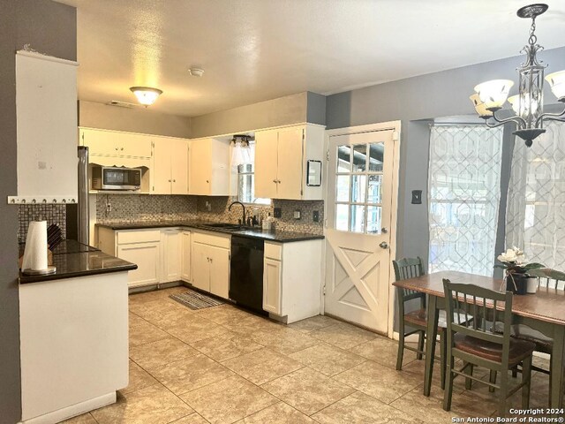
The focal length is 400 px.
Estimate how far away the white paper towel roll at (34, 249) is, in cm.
233.0
